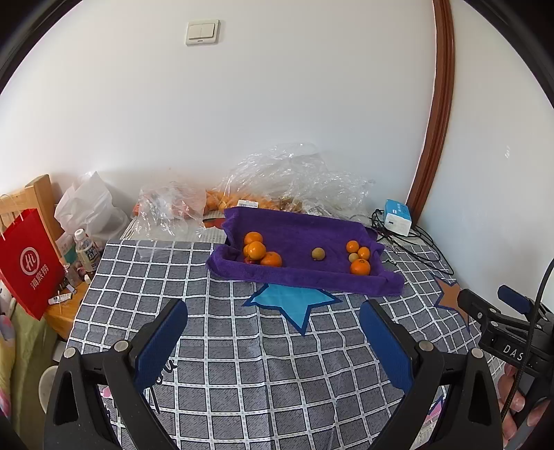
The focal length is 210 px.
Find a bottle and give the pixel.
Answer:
[85,249]

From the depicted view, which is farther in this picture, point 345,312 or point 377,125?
point 377,125

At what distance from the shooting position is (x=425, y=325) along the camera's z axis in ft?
1.022

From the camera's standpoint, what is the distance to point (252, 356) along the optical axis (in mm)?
264

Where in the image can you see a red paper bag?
(29, 263)

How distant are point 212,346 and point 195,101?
1.903ft

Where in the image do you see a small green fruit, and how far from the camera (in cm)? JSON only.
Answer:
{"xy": [353, 257], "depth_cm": 43.9}

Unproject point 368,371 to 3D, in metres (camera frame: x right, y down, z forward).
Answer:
(0.140, 0.194, 0.249)

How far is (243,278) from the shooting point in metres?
0.376

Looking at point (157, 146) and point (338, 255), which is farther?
point (157, 146)

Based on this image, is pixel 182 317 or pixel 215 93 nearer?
pixel 182 317

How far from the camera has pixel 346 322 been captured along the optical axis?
12.91 inches

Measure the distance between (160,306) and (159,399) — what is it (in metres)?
0.157

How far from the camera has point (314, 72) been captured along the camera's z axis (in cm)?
45.0

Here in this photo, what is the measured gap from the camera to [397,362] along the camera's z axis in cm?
6.4

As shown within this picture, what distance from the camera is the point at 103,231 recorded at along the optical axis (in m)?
0.478

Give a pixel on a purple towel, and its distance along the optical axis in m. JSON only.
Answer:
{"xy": [298, 225], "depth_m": 0.531}

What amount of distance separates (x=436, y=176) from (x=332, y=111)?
452 millimetres

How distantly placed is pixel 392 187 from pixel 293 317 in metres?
0.626

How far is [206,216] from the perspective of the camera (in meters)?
0.540

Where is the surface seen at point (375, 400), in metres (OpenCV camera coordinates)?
(0.144, 0.227, 0.212)

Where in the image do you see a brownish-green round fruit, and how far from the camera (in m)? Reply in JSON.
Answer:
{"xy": [318, 253], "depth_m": 0.436}
